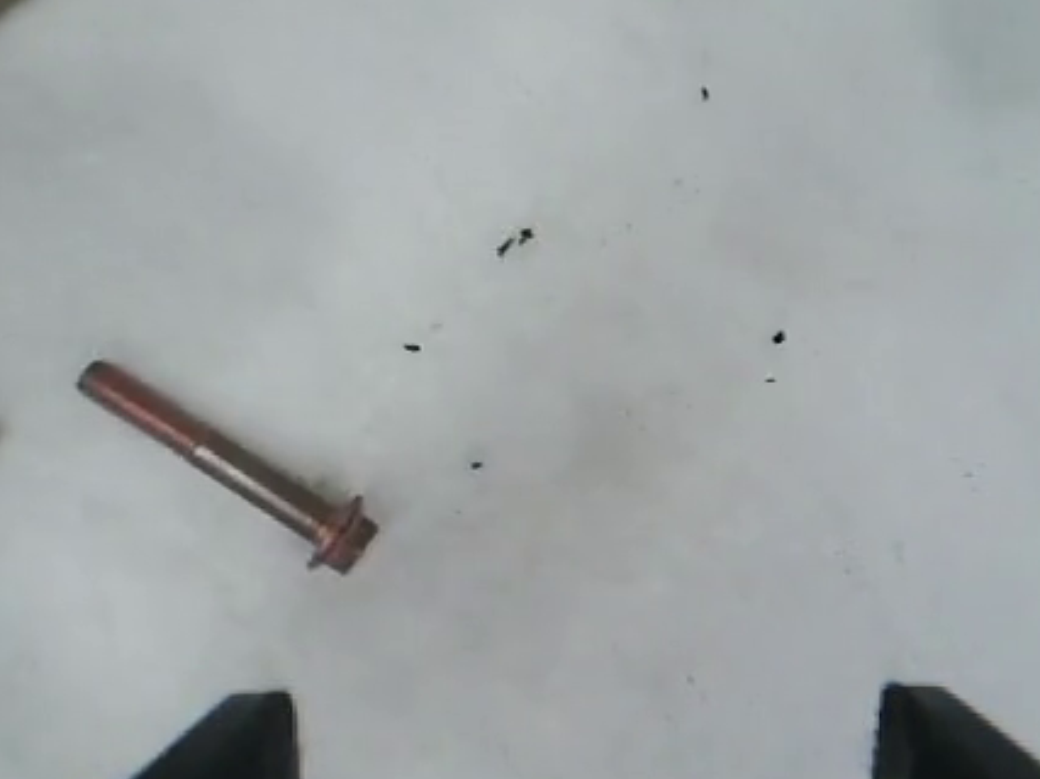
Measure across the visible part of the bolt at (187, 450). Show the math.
Real span ≈ 7.4 cm
Opposite edges: (83, 393), (365, 548)
Apparent span = √((365 − 83)² + (548 − 393)²) = 322 px
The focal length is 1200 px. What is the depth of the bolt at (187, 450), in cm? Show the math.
Distance from the camera = focal length × real span ÷ apparent span = 1200 × 7.4 ÷ 322 = 27.6 cm
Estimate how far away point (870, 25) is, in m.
0.355
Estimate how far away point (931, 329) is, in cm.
35.7
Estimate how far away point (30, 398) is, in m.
0.281
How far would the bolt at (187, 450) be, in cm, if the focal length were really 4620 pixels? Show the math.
Distance from the camera = focal length × real span ÷ apparent span = 4620 × 7.4 ÷ 322 = 106.2 cm
